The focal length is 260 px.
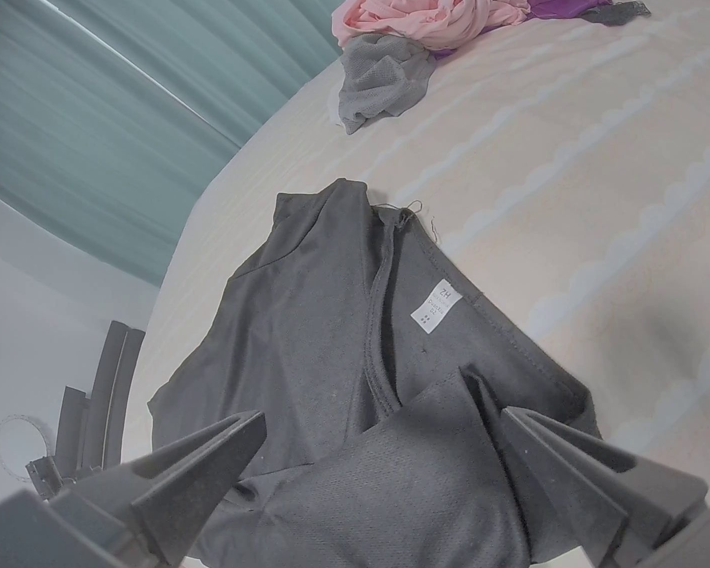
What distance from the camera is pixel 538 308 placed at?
0.121 metres

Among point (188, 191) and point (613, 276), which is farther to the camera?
point (188, 191)

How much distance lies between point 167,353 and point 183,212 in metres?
1.573

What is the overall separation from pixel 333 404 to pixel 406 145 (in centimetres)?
25.8

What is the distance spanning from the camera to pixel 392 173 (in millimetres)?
249

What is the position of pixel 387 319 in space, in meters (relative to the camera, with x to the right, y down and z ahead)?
(0.022, 0.024, 0.177)

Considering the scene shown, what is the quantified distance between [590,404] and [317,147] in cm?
47.5

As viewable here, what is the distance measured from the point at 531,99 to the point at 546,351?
0.740ft

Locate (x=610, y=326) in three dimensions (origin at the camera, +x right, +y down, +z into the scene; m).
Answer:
(0.126, 0.021, 0.092)

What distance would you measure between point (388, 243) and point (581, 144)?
167 millimetres

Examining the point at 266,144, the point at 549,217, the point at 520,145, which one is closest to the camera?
the point at 549,217

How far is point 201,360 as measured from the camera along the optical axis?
1.091ft

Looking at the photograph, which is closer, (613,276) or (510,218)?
(613,276)

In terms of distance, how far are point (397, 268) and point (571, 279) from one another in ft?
0.382

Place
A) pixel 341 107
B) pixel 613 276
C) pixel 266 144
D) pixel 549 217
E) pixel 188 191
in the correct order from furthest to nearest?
1. pixel 188 191
2. pixel 266 144
3. pixel 341 107
4. pixel 549 217
5. pixel 613 276

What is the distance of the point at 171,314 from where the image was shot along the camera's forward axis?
1.985 ft

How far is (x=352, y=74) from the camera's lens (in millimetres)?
302

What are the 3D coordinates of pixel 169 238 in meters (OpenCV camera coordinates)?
(-1.480, -0.361, 1.818)

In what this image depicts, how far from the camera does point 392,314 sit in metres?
0.176

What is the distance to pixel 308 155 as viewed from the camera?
42.5 cm

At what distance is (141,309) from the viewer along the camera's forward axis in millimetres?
2021

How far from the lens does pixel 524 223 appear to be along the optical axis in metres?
0.144

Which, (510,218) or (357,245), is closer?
(510,218)
